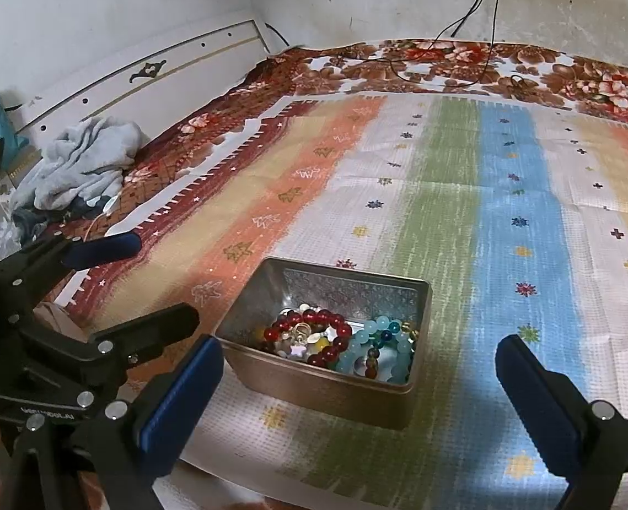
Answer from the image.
What depth would a depth sensor at the camera report for the spot at pixel column 517, row 307, in meters?
0.273

Find the depth of the spot at pixel column 102, row 249. (in meters)
0.197

Is the spot at pixel column 342, row 207 set back farther from the camera than the spot at pixel column 578, row 382?
Yes.

